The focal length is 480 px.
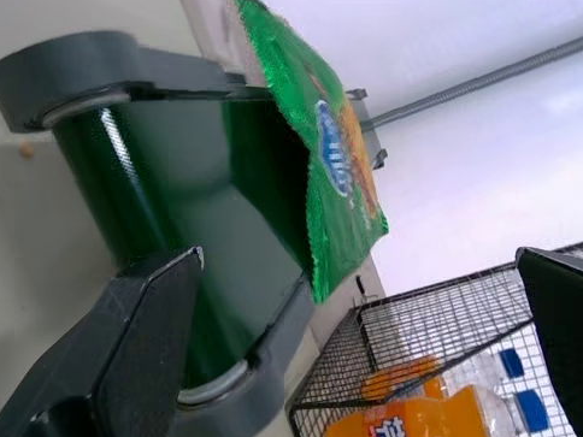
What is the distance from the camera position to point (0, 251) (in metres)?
0.177

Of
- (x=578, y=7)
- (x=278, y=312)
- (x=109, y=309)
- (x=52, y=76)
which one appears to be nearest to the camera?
(x=109, y=309)

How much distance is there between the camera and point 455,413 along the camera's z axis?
32.1 cm

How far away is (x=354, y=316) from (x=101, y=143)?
1.493 feet

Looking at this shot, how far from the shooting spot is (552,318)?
8.9 centimetres

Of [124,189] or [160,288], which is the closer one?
[160,288]

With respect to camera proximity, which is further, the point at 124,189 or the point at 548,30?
the point at 548,30

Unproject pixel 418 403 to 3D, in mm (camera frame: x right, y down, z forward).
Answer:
(91, 134, 331)

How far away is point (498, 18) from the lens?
0.807 meters

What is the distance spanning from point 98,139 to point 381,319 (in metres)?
0.445

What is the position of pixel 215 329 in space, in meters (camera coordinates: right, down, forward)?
(-0.020, 0.030, 0.127)

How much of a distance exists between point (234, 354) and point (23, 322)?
9.4 cm

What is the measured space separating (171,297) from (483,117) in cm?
87.0

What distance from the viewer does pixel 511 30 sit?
2.650ft

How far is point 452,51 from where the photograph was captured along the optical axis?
830 mm

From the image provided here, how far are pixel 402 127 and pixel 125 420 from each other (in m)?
0.870

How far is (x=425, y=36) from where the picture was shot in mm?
829

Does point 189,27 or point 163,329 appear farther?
point 189,27

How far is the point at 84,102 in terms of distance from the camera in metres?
0.118

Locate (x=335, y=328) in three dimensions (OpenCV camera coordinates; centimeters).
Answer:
(4.7, 11.7, 50.0)

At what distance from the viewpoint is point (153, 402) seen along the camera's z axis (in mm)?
76

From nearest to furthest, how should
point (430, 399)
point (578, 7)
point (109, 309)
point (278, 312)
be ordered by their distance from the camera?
point (109, 309), point (278, 312), point (430, 399), point (578, 7)
